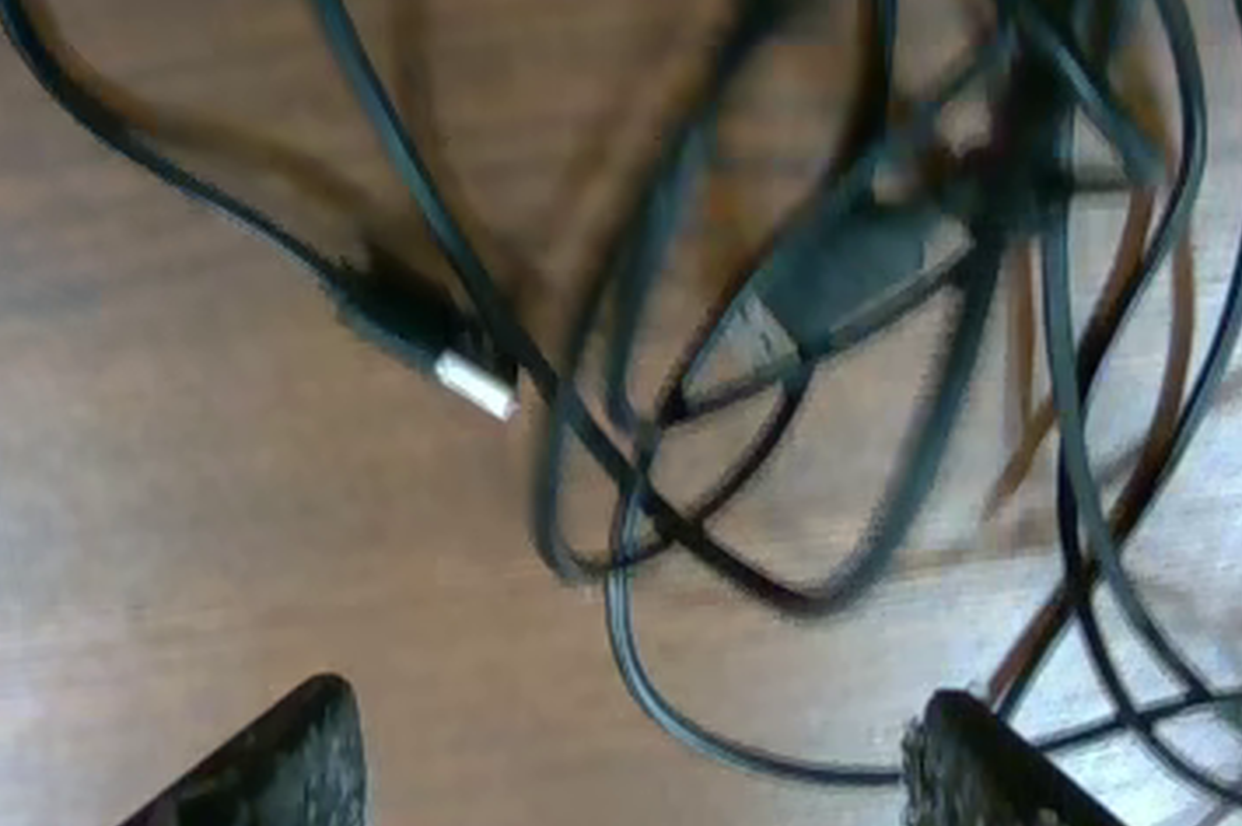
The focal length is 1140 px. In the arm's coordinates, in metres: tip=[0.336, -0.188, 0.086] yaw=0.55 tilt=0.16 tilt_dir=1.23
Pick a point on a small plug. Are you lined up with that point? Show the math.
Small plug: pixel (460, 369)
Spot straight below the gripper: (585, 345)
Offset right in the image ~ -0.020 m
Offset up in the image ~ 0.000 m
Image right, in the arm's axes = (cos(yaw), sin(yaw)) = (cos(0.55), sin(0.55)) = (0.853, 0.523)
Image up, in the arm's axes = (-sin(yaw), cos(yaw)) = (-0.523, 0.853)
Move = offset right * image right + offset up * image up = -0.020 * (0.853, 0.523) + 0.000 * (-0.523, 0.853) = (-0.017, -0.010) m
New position = tip + move = (0.336, -0.188) + (-0.017, -0.010) = (0.319, -0.198) m
Length of the move = sqrt((-0.017)**2 + (-0.010)**2) = 0.01972 m
Lined up (within 0.02 m)? 0.01972 < 0.02, so yes
